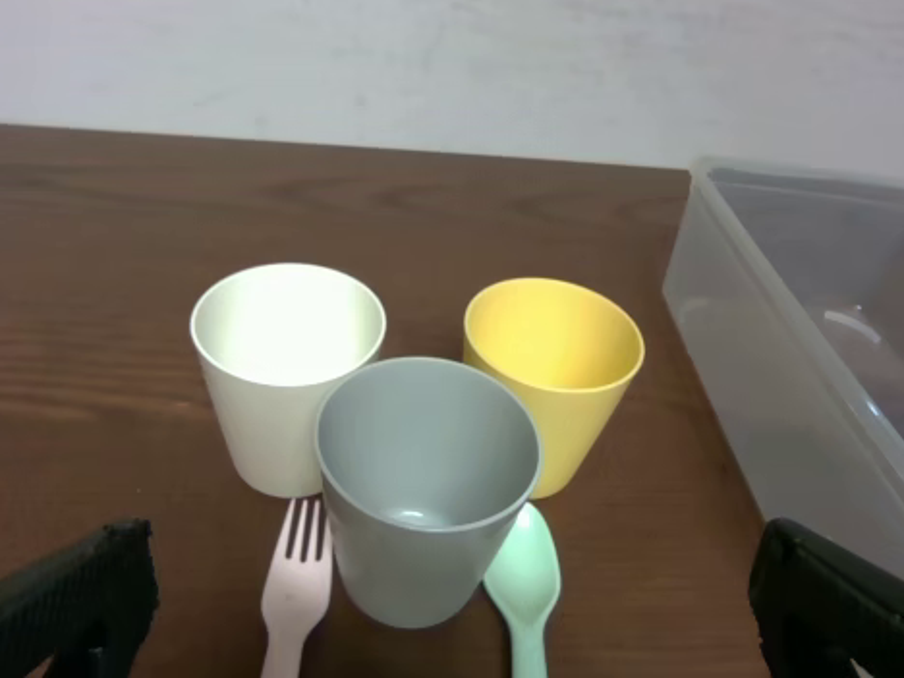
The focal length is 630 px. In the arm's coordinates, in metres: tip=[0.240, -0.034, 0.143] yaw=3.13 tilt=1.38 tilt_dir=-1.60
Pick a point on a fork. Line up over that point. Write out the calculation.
Fork: pixel (292, 603)
Spot straight below the gripper: below the image
Error right in the image: about -0.040 m
Error up in the image: about 0.073 m
Image right, in the arm's axes = (cos(yaw), sin(yaw)) = (cos(3.13), sin(3.13)) = (-1.000, 0.012)
Image up, in the arm's axes = (-sin(yaw), cos(yaw)) = (-0.012, -1.000)
Move = error right * image right + error up * image up = -0.040 * (-1.000, 0.012) + 0.073 * (-0.012, -1.000) = (0.039, -0.073) m
Goal = tip + move = (0.240, -0.034) + (0.039, -0.073) = (0.279, -0.107) m
Distance to move = sqrt(0.039^2 + (-0.073)^2) = 0.083 m
Already lined up (within 0.02 m)? 0.083 >= 0.02, so no
